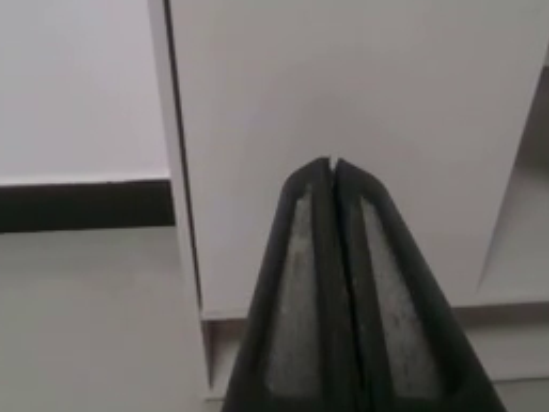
Prompt: Which is nearest the camera out of the spot at column 511, row 359 and the spot at column 206, row 65?
Response: spot at column 206, row 65

Prompt: Distance between the spot at column 206, row 65 and the spot at column 214, row 195 please
Report lengths in centimeters. Just the number.
Response: 10.6

Prompt: Need to know if the spot at column 122, row 171 is further from the camera than the spot at column 462, row 176. Yes or no?
Response: Yes.

Prompt: Is it the spot at column 236, row 304 or the spot at column 214, row 195 that's farther from the camera?
Response: spot at column 236, row 304

Prompt: Based on this photo, what's the distance between the spot at column 122, row 171 and the spot at column 511, row 359 (centimeters)? Just the number.
Response: 48.4

Prompt: What distance separates the spot at column 295, row 112 from the camera (centimeters)? Just the number.
Response: 46.4

Prompt: How far is the spot at column 462, row 176 from the spot at column 295, row 112 (centimeters)? Just the number.
Response: 14.4

